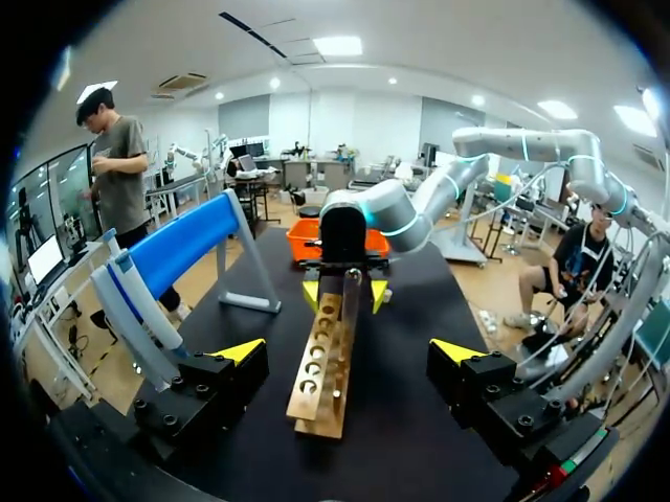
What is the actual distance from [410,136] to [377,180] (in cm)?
351.2

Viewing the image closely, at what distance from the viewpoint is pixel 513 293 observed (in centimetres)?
181.0

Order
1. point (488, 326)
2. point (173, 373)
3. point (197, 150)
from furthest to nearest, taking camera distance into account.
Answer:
point (197, 150) > point (488, 326) > point (173, 373)

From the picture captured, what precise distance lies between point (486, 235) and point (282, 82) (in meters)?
4.789

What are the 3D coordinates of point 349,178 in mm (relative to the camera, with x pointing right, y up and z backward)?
(51, 1572, -3968)

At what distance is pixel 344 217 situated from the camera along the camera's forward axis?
0.319 m

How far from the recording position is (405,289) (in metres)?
0.580

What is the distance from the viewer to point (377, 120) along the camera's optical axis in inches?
169.45

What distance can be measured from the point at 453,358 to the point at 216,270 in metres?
2.264

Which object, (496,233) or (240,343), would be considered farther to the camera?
(496,233)

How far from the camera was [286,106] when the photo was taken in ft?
14.012

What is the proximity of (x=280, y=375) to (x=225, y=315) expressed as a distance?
0.211 m

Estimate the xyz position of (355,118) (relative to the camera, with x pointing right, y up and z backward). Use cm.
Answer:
(20.3, 326.9, -430.6)

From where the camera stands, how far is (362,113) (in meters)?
4.234

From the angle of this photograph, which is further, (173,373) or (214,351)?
(214,351)

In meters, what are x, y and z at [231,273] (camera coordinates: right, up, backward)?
(-0.337, -0.033, -0.594)

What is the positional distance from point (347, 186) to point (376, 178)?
185.5 centimetres

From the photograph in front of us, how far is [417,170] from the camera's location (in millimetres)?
4496

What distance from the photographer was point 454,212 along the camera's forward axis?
3.983 m

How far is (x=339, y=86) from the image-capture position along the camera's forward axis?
3813 mm

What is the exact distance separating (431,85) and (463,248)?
3260mm

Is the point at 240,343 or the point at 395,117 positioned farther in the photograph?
the point at 395,117

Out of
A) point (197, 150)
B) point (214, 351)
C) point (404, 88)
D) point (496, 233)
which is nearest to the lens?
point (214, 351)
